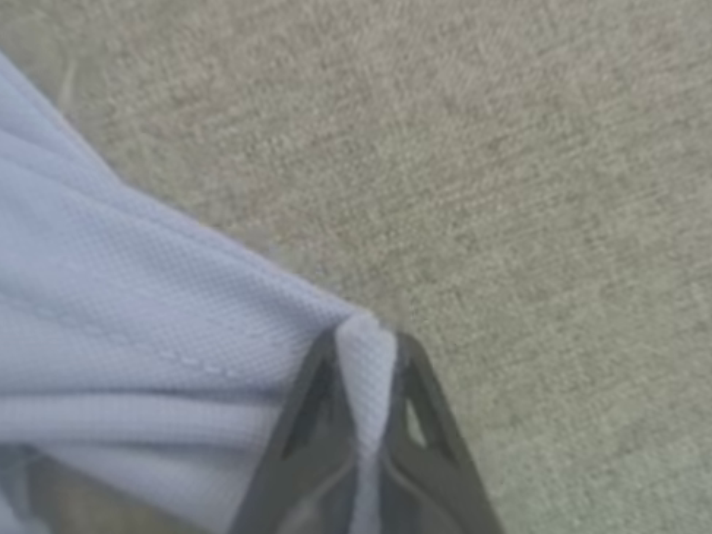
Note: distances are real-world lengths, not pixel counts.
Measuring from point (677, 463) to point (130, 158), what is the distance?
0.108m

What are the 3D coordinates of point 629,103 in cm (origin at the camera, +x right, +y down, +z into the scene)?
(4.9, -2.9, 12.9)

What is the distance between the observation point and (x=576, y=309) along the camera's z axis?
4.96 inches

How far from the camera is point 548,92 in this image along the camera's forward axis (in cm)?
12.8

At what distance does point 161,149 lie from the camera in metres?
0.120

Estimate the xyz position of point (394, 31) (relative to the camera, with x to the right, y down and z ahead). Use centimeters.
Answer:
(0.7, -4.1, 12.7)

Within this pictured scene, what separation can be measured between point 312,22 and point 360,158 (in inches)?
0.99

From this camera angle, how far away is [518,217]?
0.416 ft

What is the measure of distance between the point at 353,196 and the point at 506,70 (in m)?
0.035

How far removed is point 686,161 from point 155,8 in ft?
0.314

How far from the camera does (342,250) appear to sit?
4.81 inches

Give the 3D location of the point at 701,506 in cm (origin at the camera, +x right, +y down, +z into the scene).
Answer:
(6.1, 4.2, 12.6)

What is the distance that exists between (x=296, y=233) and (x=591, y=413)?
59 millimetres

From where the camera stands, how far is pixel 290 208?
121mm

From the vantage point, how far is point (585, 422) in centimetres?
12.4

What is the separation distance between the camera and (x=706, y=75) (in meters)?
0.129

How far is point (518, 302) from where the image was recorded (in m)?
0.125
